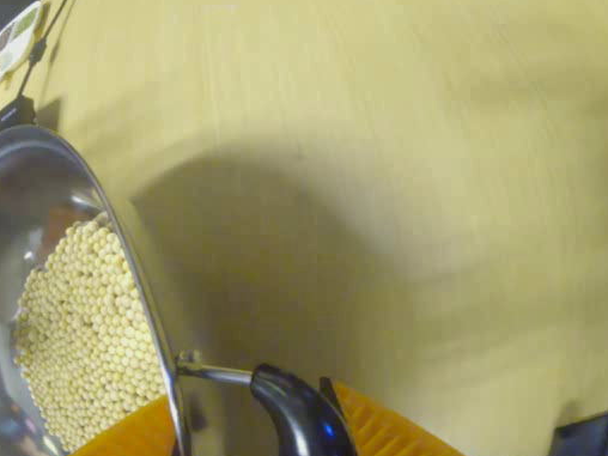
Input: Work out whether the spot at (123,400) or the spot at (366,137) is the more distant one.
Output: the spot at (366,137)
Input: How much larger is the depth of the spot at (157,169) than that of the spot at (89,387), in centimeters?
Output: approximately 10.9 cm
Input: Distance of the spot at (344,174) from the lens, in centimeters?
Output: approximately 25.5 cm
